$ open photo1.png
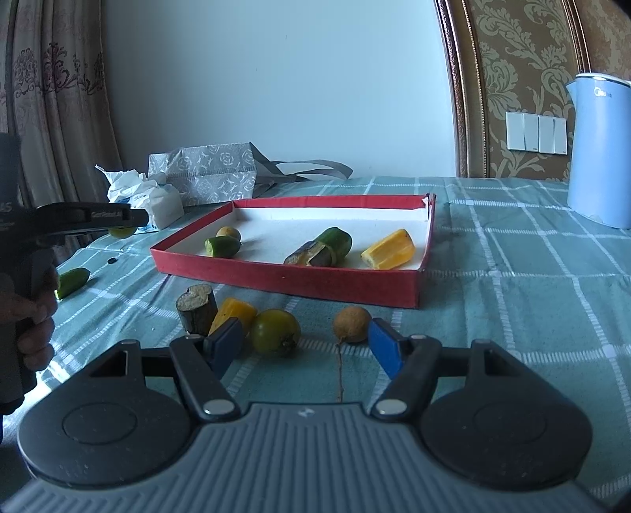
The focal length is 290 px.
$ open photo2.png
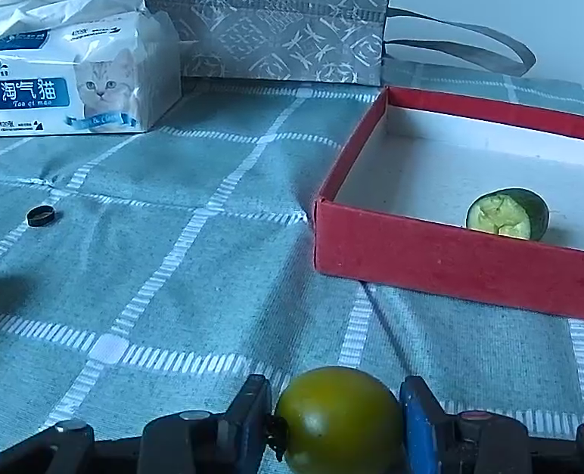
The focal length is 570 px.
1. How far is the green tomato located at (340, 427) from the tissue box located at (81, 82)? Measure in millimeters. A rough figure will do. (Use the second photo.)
321 millimeters.
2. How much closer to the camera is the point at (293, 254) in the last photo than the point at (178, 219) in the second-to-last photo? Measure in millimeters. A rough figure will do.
317 millimeters.
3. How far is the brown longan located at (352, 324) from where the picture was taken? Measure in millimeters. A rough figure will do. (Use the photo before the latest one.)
193 millimeters.
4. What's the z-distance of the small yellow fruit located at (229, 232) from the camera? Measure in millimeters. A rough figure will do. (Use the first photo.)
361 millimeters.
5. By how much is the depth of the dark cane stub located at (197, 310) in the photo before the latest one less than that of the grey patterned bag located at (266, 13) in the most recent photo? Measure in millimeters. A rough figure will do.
243 millimeters.
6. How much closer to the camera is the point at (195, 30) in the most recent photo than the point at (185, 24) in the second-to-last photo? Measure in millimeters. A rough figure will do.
255 millimeters.
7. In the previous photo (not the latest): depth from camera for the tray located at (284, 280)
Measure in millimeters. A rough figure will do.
253 millimeters.
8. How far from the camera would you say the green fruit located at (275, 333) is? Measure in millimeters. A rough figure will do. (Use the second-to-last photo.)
185 millimeters.
